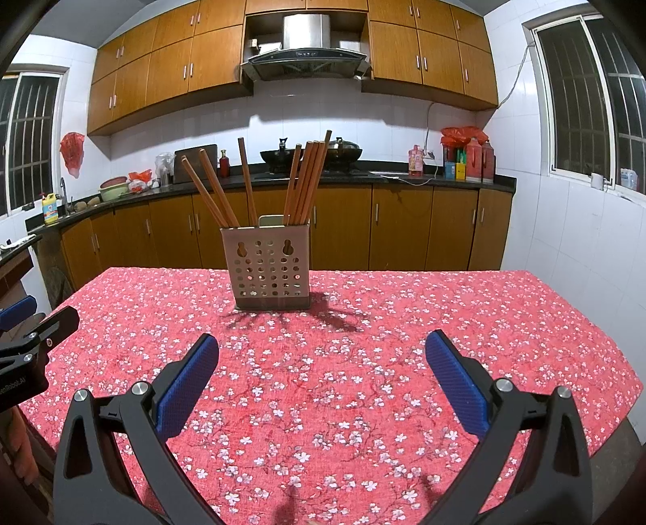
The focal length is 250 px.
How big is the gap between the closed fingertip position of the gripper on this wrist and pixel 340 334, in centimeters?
22.7

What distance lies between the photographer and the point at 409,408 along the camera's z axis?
0.720 ft

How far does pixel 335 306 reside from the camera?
0.415 meters

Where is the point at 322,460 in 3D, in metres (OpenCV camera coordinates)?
(0.000, 0.177, 0.170)

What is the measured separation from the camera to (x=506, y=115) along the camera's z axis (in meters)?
1.315

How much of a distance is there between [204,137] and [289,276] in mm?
1983

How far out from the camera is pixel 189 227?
4.820ft

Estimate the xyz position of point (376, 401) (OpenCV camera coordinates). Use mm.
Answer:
(57, 149, 233)

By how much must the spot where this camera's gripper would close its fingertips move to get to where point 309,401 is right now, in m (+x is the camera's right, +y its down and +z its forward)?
(-0.015, 0.112, 0.108)

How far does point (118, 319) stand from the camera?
0.338 metres

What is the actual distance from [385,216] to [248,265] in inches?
50.19

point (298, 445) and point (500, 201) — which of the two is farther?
point (500, 201)

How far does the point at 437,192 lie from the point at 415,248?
40.5 cm

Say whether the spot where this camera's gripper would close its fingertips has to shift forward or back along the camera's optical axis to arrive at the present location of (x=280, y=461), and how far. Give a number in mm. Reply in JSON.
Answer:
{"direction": "forward", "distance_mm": 39}

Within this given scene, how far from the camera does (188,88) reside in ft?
4.171

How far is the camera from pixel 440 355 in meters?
0.094

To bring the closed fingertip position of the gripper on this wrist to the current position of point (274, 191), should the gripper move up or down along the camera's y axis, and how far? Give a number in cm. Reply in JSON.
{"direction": "up", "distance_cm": 45.8}

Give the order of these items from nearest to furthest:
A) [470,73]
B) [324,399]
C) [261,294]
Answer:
1. [324,399]
2. [261,294]
3. [470,73]

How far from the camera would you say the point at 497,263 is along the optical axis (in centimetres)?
166.7

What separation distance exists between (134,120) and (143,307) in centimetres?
221.0

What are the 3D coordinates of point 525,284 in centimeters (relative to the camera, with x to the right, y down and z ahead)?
(49.5, 5.5, 45.7)

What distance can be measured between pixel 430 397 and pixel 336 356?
0.129 metres

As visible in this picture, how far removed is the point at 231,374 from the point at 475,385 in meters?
0.274

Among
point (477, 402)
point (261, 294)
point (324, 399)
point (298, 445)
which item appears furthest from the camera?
point (261, 294)

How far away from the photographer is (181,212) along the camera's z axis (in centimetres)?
142.5

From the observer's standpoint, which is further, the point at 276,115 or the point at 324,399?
the point at 276,115

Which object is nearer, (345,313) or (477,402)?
(477,402)
